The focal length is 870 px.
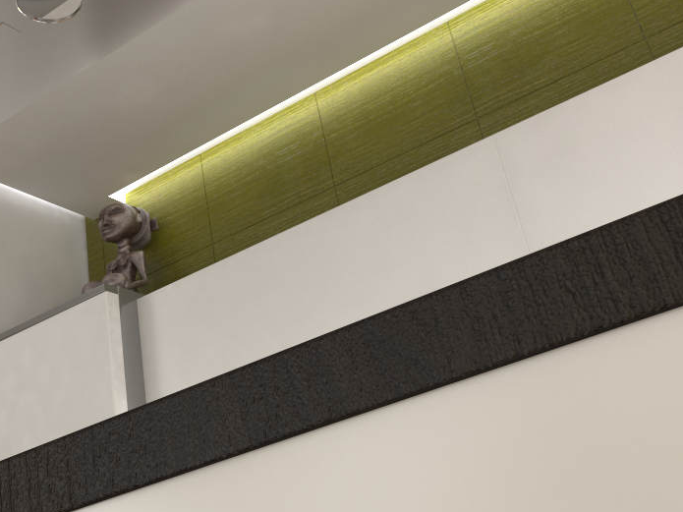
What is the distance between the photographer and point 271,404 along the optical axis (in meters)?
0.54

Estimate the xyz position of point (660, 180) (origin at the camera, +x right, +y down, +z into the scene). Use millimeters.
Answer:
(716, -170, 1967)

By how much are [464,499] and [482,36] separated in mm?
2424

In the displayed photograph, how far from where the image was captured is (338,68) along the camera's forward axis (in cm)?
285

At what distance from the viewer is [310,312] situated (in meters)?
2.38

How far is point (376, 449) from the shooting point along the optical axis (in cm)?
50

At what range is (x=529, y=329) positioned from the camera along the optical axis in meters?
0.47

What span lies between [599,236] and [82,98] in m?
2.52

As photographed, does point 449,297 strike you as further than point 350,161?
No

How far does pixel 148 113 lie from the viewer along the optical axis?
9.45 ft

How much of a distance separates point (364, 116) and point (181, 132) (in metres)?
0.65

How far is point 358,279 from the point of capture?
232 centimetres

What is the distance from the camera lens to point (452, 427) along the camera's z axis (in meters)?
0.48

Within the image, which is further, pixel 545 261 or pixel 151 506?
pixel 151 506

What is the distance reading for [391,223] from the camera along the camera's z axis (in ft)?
7.59

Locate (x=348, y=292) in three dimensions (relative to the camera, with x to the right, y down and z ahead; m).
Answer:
(0.02, 0.10, 2.33)

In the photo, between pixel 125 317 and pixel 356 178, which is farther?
pixel 356 178

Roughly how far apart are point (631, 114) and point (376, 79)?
1.05m

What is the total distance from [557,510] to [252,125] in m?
2.79

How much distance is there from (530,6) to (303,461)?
7.82 feet

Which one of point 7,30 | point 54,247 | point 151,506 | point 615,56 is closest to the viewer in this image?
point 151,506

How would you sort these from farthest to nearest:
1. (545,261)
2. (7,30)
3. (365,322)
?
(7,30), (365,322), (545,261)

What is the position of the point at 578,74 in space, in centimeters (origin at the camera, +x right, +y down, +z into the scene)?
(68, -52, 251)
